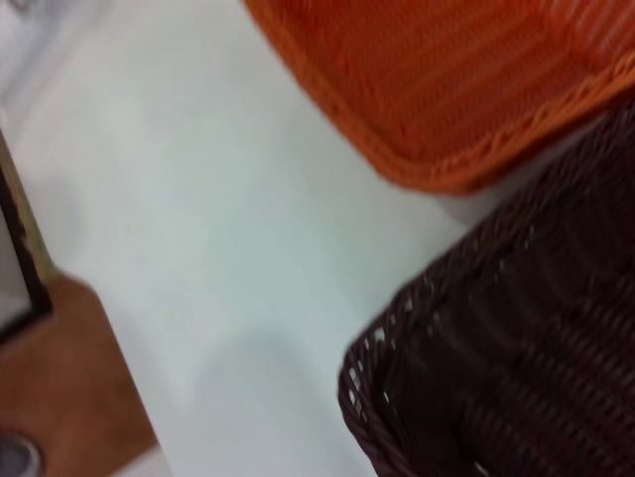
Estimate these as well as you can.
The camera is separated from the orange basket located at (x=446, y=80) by 0.43 m.
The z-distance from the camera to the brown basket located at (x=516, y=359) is 0.33 m.
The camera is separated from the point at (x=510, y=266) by 0.30 m.
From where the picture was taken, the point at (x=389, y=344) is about 0.28 m away.
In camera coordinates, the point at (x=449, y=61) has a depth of 0.44 m.
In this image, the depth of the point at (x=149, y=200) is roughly 0.48 m.
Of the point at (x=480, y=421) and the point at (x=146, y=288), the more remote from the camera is the point at (x=146, y=288).
